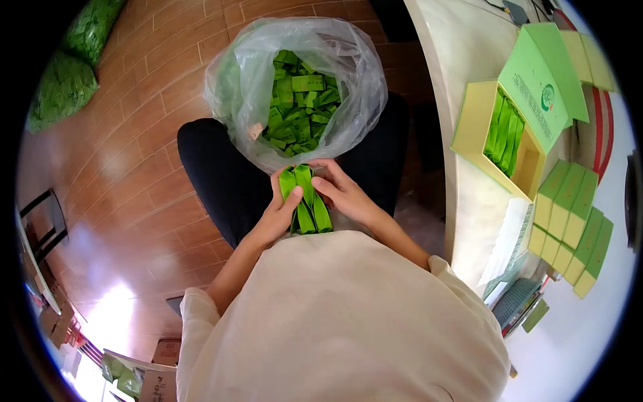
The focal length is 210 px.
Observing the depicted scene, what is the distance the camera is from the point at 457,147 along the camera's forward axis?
255mm

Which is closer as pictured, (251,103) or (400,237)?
(400,237)

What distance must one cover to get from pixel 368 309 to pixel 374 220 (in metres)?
0.145

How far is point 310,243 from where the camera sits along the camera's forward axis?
0.300 meters

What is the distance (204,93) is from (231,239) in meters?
0.410

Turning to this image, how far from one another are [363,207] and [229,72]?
531mm

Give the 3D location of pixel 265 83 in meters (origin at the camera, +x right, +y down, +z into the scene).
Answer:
(-0.160, -0.302, 0.444)

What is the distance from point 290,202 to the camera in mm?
315

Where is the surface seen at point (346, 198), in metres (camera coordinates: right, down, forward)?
(0.027, -0.005, 0.313)

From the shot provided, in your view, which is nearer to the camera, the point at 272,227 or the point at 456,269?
the point at 272,227

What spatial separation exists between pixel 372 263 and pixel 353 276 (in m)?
0.034

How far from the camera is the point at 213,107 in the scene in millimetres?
473

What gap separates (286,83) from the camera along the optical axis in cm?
58.3

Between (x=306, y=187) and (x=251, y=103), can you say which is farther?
(x=251, y=103)

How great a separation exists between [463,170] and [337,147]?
0.286m

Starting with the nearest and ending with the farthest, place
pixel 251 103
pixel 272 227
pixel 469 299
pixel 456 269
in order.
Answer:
pixel 469 299 → pixel 272 227 → pixel 456 269 → pixel 251 103

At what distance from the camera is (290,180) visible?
0.318 metres

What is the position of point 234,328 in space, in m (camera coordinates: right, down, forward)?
(-0.109, 0.147, 0.189)

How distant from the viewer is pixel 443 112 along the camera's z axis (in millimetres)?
261

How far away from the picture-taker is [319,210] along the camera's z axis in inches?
13.16

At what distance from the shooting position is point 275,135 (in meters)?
0.638

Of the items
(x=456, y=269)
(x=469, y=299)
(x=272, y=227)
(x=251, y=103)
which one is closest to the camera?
(x=469, y=299)

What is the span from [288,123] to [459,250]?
0.598 meters
